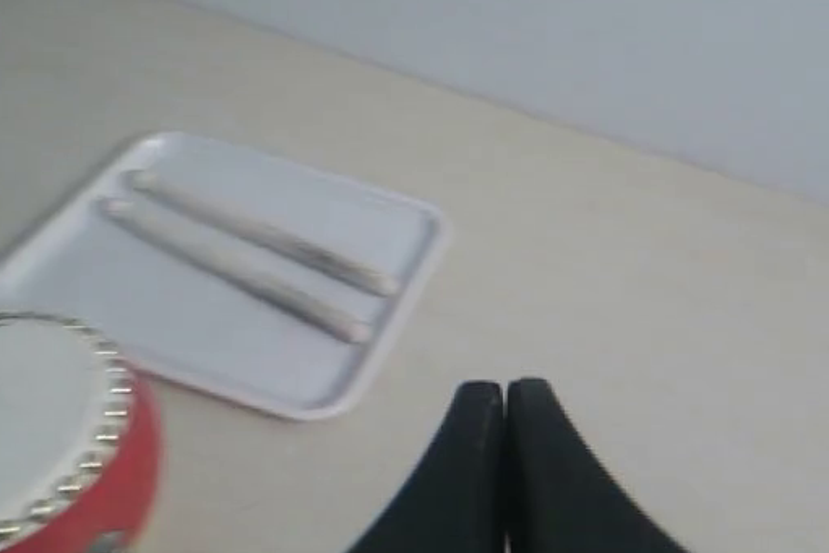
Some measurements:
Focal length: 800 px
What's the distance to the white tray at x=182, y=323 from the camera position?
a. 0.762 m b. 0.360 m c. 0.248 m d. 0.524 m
d. 0.524 m
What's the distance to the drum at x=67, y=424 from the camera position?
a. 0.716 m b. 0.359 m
b. 0.359 m
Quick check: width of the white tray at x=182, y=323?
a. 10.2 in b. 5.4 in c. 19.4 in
a. 10.2 in
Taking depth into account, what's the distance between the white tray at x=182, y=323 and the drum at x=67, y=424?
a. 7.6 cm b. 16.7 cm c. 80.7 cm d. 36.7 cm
b. 16.7 cm
